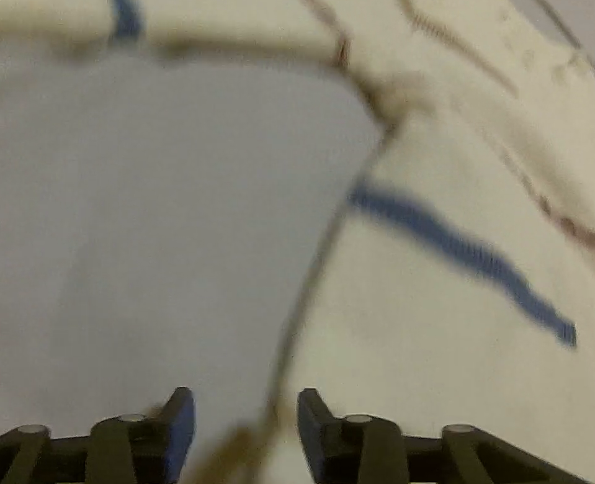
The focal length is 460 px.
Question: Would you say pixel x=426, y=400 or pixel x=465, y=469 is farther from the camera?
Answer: pixel x=426, y=400

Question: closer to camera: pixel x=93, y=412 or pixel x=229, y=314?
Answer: pixel x=93, y=412

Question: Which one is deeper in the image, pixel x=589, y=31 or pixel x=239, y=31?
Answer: pixel x=589, y=31

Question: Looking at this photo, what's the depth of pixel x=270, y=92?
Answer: 26.3 cm

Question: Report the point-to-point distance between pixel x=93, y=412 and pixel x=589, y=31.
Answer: 75.4 cm

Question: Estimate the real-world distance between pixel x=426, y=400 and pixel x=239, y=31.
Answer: 24.2 cm

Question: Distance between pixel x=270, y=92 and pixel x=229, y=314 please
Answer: 13.2 cm

